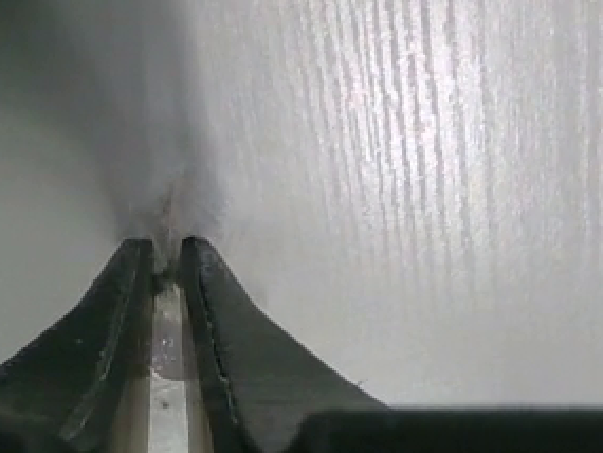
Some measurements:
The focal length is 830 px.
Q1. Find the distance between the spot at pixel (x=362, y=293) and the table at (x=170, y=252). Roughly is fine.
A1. 4 centimetres

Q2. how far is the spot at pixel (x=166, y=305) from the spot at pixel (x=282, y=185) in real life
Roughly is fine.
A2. 3 centimetres

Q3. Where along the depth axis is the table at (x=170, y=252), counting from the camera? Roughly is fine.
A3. 15 centimetres

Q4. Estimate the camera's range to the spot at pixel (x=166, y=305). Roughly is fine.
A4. 16 centimetres

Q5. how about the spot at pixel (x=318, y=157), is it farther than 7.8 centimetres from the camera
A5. yes

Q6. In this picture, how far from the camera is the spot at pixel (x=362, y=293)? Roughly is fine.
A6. 16 centimetres

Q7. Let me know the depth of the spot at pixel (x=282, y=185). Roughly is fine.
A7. 15 centimetres

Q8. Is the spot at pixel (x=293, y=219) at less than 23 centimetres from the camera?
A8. yes

